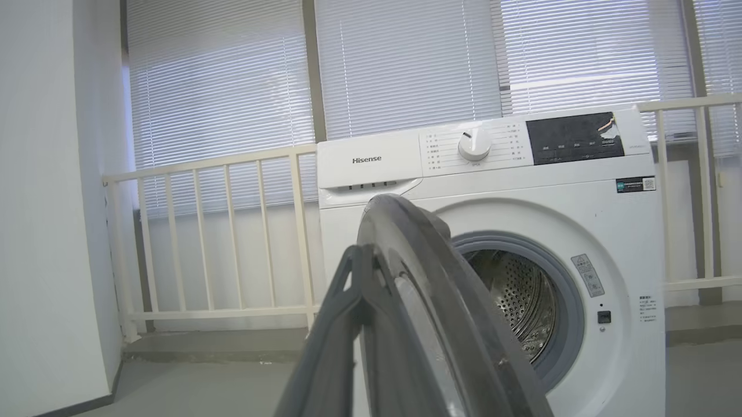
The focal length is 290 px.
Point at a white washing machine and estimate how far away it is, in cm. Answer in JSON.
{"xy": [537, 184], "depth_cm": 47.4}
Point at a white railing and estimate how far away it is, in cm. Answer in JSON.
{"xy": [290, 152], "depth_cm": 112.8}
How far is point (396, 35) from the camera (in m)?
1.207
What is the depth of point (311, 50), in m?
1.253
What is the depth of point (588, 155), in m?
0.457
